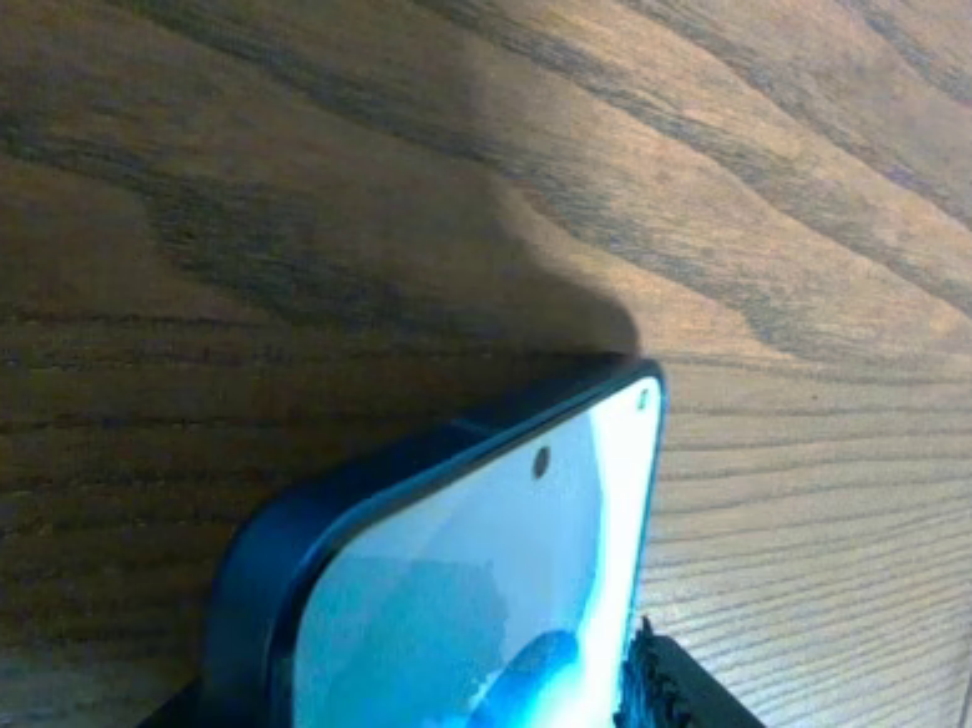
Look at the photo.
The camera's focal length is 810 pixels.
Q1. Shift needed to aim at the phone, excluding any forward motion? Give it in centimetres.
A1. Left 0.3 centimeters, up 2.0 centimeters.

